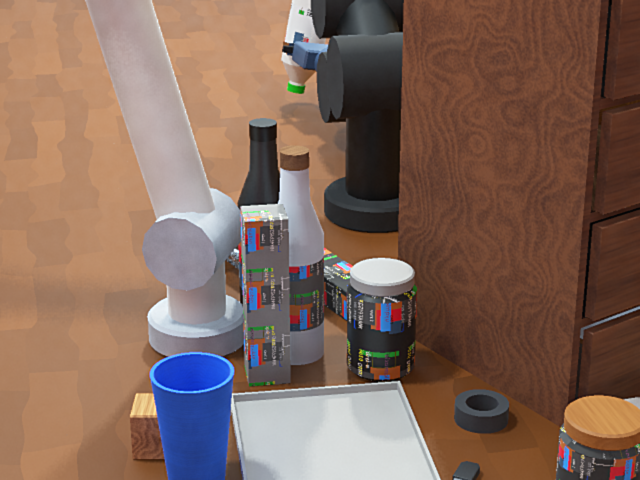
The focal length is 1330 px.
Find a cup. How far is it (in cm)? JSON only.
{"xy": [193, 414], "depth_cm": 115.1}
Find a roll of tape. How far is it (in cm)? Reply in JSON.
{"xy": [481, 411], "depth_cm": 128.9}
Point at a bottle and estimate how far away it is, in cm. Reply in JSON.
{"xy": [303, 258], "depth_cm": 136.7}
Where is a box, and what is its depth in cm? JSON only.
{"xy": [266, 294], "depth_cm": 133.3}
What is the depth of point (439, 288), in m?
1.408
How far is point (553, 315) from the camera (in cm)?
126.9
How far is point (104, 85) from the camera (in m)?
2.364
